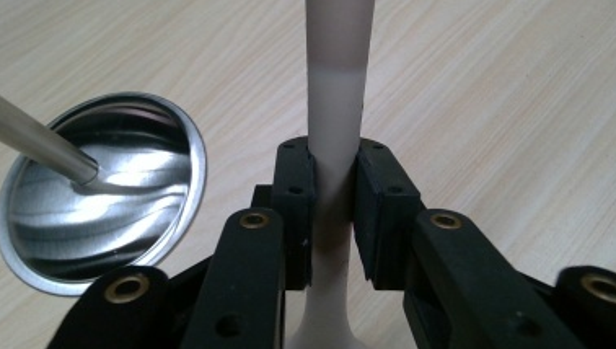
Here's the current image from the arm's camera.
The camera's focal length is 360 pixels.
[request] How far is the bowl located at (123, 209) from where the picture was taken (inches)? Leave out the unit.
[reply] 9
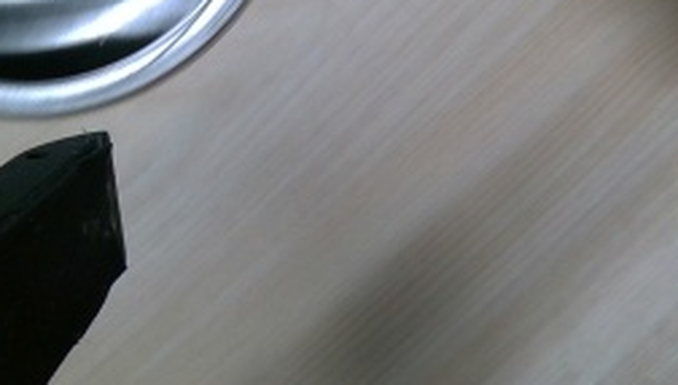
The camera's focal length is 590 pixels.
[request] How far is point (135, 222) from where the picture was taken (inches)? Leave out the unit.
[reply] 7
